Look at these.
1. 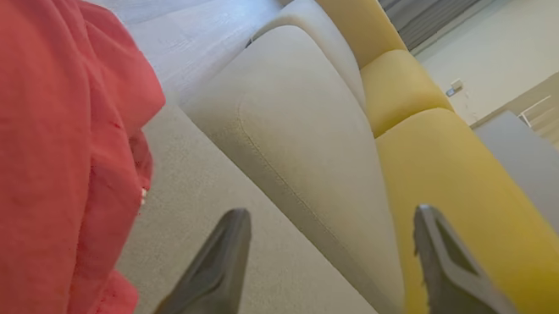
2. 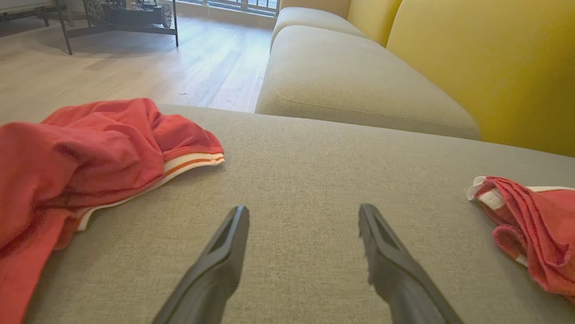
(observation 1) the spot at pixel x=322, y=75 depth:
4.4 feet.
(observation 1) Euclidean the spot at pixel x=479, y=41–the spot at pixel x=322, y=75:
6.4 feet.
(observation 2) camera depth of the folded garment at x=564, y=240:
0.6 feet.
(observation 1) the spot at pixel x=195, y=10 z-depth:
6.1 feet.
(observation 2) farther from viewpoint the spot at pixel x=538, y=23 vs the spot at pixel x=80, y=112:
The spot at pixel x=538, y=23.
